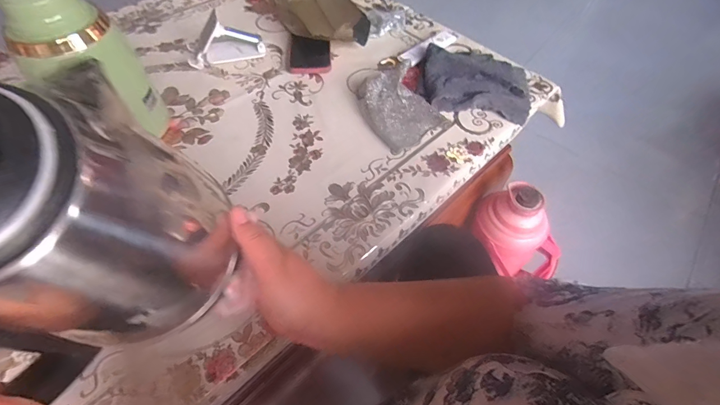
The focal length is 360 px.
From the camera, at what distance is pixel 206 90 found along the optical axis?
643mm

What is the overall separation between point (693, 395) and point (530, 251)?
2.054 ft

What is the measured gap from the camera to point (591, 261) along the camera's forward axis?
4.833 ft

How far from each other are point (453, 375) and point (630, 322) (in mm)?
128

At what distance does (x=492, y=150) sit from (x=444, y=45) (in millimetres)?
271

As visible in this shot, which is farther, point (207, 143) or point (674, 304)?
point (207, 143)

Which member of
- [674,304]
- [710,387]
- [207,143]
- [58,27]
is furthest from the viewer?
[207,143]

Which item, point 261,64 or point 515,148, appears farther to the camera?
point 515,148

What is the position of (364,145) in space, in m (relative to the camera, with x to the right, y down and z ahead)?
(0.007, -0.092, 0.576)

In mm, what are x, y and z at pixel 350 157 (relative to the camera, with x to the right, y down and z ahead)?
(-14, -70, 561)

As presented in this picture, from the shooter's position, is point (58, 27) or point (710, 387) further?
point (58, 27)

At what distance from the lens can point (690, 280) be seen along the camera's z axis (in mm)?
1177

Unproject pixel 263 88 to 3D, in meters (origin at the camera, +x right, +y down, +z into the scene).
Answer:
(-0.171, -0.204, 0.651)

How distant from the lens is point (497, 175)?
2.725ft

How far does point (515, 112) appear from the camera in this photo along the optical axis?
625mm

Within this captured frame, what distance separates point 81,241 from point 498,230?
700 millimetres

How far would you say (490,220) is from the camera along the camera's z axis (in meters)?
0.75

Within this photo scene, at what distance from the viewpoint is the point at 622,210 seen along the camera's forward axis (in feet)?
4.14

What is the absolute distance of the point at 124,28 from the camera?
75.4cm

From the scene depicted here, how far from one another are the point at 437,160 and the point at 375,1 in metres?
0.49

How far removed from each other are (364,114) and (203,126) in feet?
0.86

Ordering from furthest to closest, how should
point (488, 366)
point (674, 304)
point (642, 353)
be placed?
1. point (488, 366)
2. point (674, 304)
3. point (642, 353)

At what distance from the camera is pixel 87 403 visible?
1.194 ft
